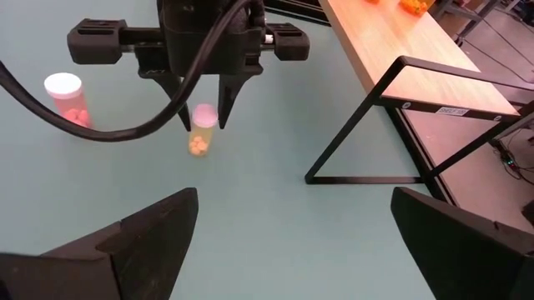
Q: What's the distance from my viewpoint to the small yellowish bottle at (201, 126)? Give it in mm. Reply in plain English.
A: 268 mm from the camera.
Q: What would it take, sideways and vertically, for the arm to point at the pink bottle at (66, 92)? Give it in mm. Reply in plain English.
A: Slide 183 mm to the left and 23 mm up.
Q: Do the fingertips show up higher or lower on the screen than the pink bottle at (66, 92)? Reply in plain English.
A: The fingertips are lower in the photo.
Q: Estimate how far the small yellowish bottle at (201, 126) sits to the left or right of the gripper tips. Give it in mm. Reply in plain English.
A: Estimate: 78 mm to the left.
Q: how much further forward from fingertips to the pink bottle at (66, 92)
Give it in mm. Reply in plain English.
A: The pink bottle at (66, 92) is 133 mm ahead.
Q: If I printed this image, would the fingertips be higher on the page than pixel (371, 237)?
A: Yes.
